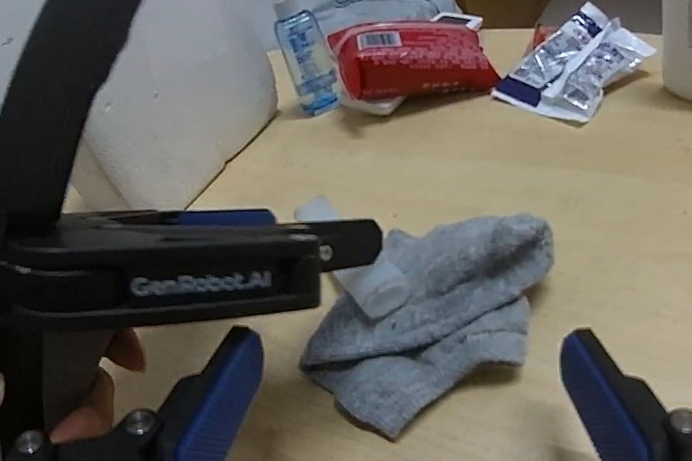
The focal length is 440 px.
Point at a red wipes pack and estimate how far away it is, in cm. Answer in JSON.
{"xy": [399, 57], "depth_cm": 28.9}
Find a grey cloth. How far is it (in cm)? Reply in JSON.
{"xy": [466, 316], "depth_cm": 15.6}
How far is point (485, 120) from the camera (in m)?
0.288
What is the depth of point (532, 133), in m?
0.263
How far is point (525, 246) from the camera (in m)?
0.164
